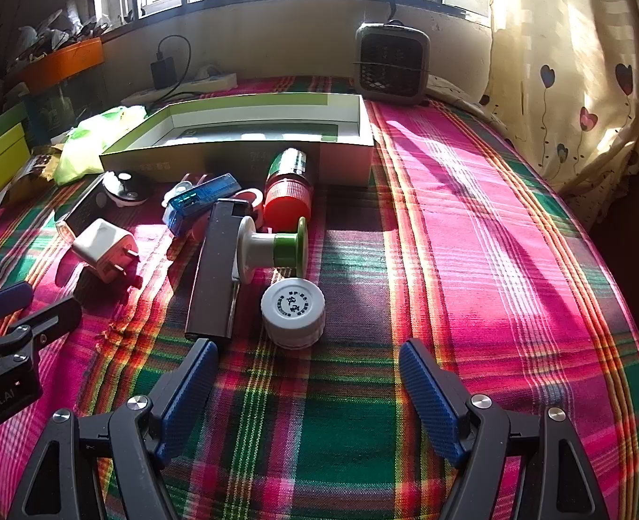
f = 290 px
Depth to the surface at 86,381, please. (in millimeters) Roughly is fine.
99
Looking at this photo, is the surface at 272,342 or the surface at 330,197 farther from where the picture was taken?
surface at 330,197
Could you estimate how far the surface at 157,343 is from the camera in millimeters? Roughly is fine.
120
